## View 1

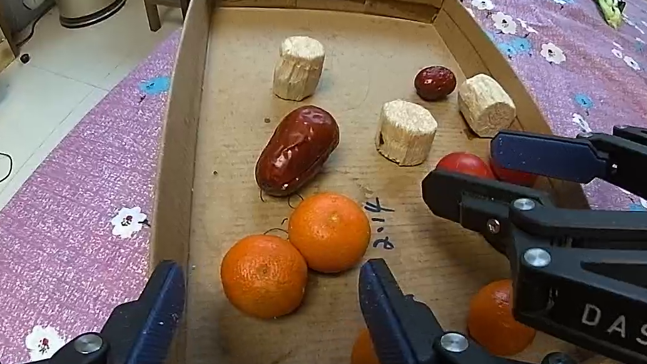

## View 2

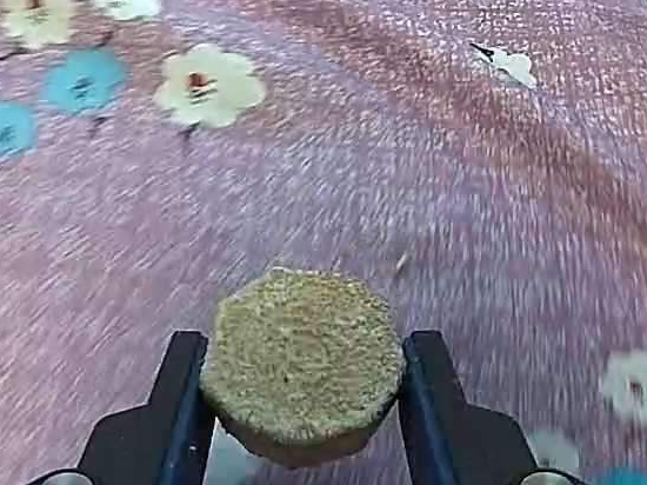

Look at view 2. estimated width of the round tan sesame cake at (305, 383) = 0.029 m
